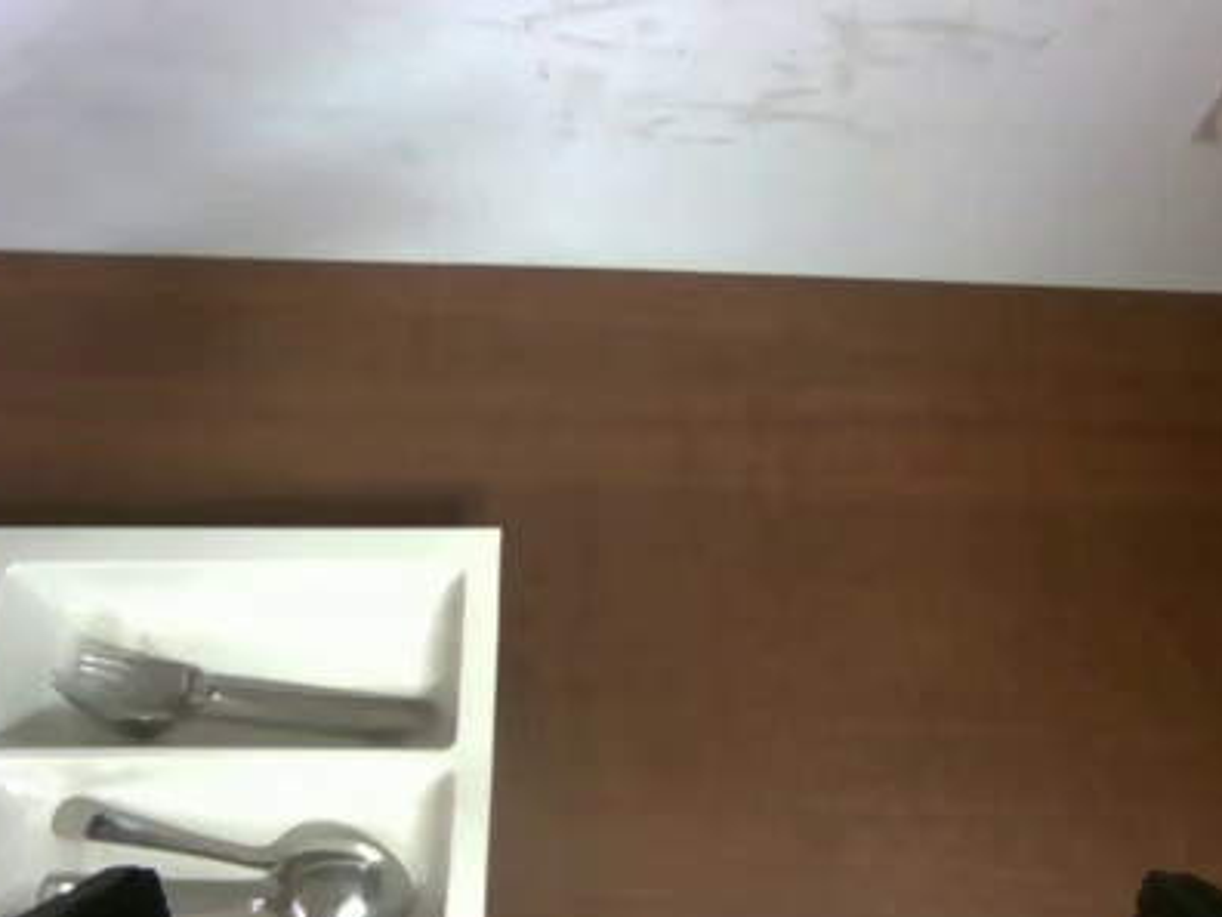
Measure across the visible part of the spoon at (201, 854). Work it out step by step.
Real size ≈ 19.3 cm
Edges: (53, 820), (410, 904)
Size in pixels = √((410 - 53)² + (904 - 820)²) = 367 px
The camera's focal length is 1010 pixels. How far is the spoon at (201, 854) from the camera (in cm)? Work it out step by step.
Depth = focal length · real size / size in pixels = 1010 · 19.3 / 367 = 53.1 cm
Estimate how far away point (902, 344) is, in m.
0.63
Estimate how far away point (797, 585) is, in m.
0.57
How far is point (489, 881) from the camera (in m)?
0.51
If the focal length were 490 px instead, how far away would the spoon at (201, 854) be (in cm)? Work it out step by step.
Depth = focal length · real size / size in pixels = 490 · 19.3 / 367 = 25.8 cm
